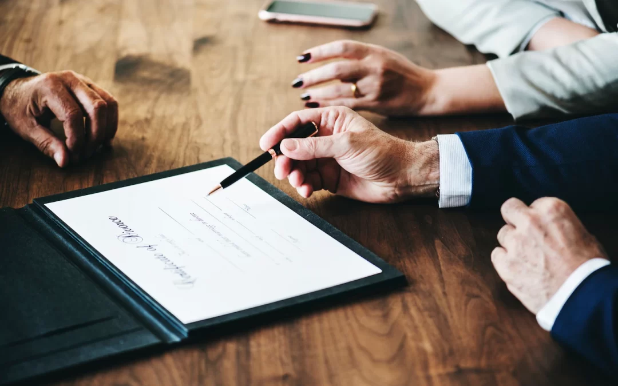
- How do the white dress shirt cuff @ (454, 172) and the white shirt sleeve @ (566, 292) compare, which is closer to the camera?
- The white shirt sleeve
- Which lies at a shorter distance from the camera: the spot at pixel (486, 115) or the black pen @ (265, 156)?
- The black pen @ (265, 156)
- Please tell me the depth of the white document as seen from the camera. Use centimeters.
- 84.8cm
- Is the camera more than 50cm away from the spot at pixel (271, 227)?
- Yes
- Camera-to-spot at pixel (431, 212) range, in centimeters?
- 93.5cm
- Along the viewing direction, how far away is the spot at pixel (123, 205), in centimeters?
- 90.3cm
